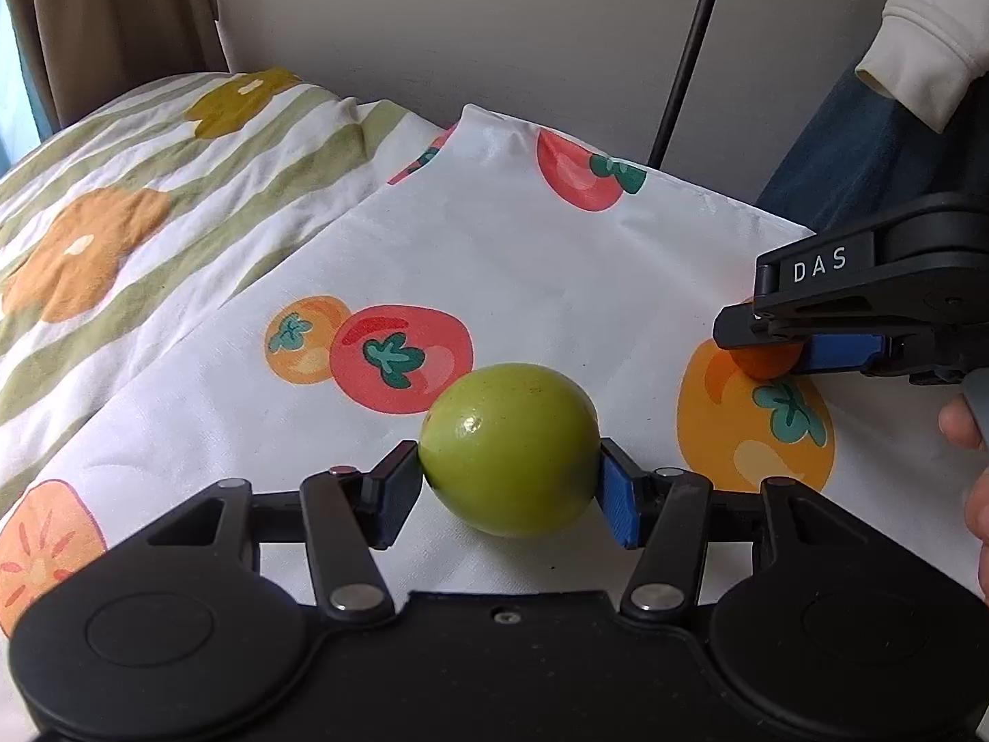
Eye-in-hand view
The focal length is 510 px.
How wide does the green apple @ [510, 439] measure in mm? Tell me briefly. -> Maybe 49 millimeters.
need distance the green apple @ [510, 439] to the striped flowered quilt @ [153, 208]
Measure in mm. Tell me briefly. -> Around 674 millimeters, point to point.
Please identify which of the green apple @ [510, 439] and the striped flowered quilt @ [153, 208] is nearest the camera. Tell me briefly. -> Should be the green apple.
